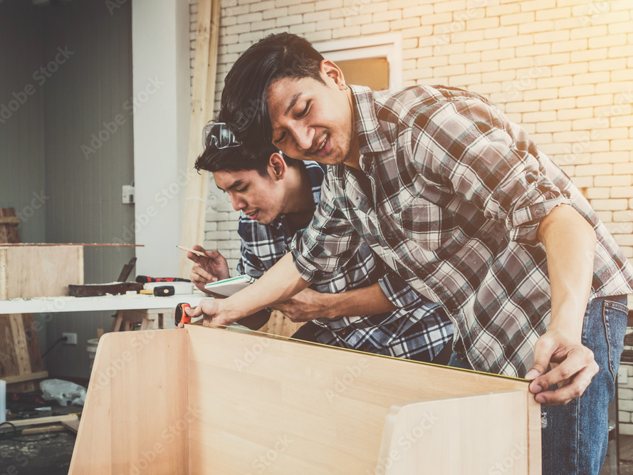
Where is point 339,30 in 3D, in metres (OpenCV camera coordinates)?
(0.11, -1.03, 2.92)

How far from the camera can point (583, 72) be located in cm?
244

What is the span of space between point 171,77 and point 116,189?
1111 mm

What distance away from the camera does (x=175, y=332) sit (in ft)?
5.57

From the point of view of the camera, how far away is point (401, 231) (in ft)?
5.65

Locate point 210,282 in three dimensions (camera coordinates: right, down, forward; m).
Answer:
(-0.45, 0.19, 2.50)

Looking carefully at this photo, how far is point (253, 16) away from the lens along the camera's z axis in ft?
10.8

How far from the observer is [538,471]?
3.14ft

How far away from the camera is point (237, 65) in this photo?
1877mm

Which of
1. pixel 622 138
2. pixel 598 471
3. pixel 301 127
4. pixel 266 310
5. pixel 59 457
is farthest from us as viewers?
pixel 59 457

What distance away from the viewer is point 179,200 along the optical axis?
369 cm

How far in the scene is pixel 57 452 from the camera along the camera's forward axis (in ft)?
10.1

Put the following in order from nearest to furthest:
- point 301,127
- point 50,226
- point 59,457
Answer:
1. point 301,127
2. point 59,457
3. point 50,226

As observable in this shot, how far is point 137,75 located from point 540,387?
3.61 metres

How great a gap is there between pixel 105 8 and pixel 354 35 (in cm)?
243

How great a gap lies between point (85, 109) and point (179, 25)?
1362 millimetres

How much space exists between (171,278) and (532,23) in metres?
2.27

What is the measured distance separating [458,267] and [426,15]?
1.56 m

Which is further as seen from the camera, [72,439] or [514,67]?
[72,439]

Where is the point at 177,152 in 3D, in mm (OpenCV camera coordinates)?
(-850, -519, 3578)

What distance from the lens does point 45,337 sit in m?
4.73

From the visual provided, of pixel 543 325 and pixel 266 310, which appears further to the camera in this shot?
pixel 266 310
